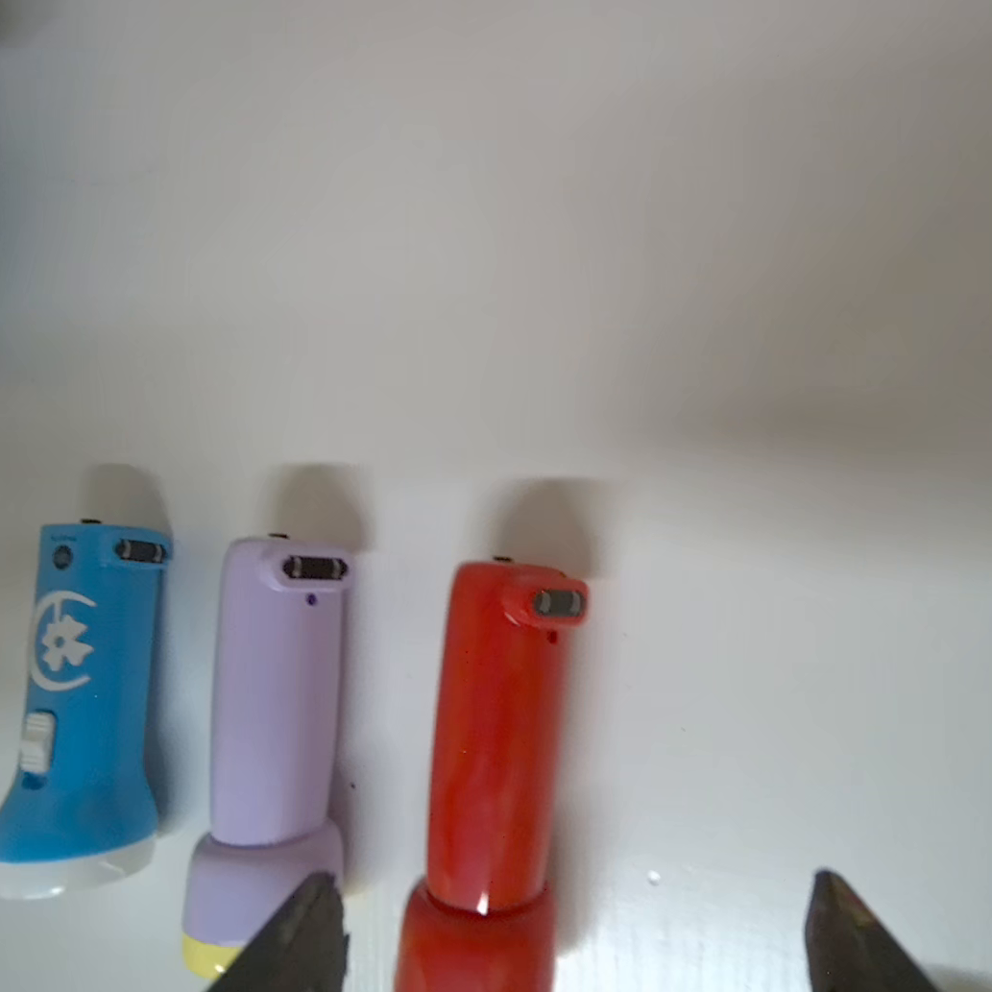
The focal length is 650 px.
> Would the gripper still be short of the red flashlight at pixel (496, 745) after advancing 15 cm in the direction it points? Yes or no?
No.
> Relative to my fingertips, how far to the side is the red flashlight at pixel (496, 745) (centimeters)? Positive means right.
-2.3
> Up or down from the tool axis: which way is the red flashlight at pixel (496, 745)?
down
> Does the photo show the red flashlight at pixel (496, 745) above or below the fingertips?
Above.
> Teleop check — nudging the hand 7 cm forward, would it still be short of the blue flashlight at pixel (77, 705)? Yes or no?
Yes.
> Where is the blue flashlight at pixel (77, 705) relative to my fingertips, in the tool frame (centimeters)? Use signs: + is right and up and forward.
[-17.2, -5.5, 11.1]
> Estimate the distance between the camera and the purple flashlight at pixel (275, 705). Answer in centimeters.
20.0
